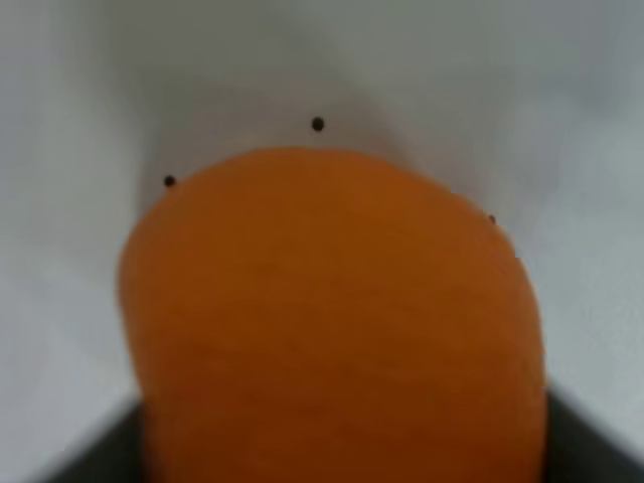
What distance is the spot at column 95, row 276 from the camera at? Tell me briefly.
It's 13.5 centimeters away.

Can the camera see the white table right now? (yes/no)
Yes.

